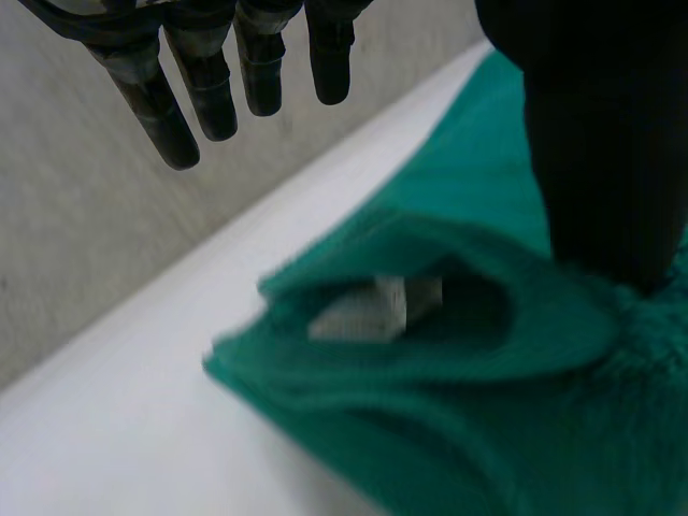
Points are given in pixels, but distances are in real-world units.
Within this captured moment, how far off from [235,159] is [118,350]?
0.344m

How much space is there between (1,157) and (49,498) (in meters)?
0.443

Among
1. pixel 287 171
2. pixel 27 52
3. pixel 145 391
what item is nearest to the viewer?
pixel 145 391

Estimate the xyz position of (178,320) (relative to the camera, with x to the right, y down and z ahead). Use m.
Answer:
(-0.137, 0.049, 0.347)

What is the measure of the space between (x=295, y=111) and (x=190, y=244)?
0.261 m

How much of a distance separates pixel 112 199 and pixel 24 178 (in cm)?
9.4

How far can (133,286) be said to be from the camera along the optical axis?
1.845ft

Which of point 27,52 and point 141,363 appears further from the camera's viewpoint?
point 27,52

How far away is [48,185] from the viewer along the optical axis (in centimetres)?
50.6

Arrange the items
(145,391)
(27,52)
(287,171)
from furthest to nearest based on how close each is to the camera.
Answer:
(287,171)
(27,52)
(145,391)

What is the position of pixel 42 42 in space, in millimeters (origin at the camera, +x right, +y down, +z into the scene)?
(-356, -258, 492)

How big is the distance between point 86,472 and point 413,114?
573 millimetres

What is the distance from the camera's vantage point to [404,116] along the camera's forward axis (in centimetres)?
64.1

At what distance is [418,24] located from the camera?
2.504 feet

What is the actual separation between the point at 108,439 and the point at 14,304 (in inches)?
14.89

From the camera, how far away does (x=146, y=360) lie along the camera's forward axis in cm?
30.2

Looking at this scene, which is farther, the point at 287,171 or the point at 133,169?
the point at 287,171

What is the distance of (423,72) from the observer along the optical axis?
778 mm

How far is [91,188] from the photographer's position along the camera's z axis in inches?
20.83

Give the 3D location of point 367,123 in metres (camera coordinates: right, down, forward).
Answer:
(0.038, -0.238, 0.722)

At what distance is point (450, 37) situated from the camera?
0.803 metres

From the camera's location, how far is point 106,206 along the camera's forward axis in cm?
53.9

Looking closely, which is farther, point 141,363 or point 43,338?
point 43,338
